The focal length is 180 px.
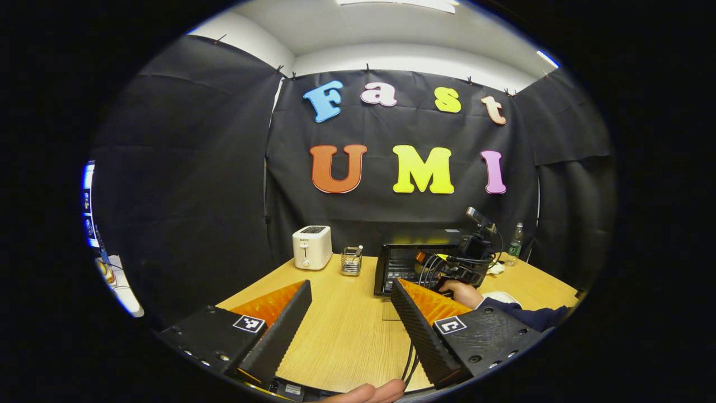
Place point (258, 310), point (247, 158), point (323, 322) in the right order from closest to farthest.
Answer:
point (258, 310), point (323, 322), point (247, 158)

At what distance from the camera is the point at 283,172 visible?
2.716ft

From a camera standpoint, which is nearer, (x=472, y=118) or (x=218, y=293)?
(x=218, y=293)

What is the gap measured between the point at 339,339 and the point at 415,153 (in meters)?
0.871

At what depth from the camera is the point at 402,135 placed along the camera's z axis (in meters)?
0.825

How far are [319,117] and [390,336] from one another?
3.466 ft

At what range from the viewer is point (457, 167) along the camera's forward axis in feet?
2.642

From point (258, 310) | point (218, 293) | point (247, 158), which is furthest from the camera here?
point (247, 158)

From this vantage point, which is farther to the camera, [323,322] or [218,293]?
[218,293]

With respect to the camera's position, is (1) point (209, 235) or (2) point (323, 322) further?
(1) point (209, 235)

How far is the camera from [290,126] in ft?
2.760

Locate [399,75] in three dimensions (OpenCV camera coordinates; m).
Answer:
(0.262, -0.902, 0.803)

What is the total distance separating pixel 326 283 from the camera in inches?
18.50

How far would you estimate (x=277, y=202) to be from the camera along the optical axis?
2.787ft

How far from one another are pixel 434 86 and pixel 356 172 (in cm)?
81.1

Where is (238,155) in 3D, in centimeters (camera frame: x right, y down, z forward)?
(-54.1, -25.3, 65.7)

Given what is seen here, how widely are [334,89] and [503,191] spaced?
1.165 metres

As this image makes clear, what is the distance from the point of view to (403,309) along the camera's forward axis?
104 mm

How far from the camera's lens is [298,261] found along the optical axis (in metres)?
0.551

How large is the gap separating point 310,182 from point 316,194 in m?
0.072

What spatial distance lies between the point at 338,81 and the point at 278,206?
89.6 cm

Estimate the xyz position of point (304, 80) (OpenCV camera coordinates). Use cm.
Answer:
(-33.3, -89.6, 84.7)

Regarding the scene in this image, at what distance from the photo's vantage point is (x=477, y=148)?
78.1 centimetres
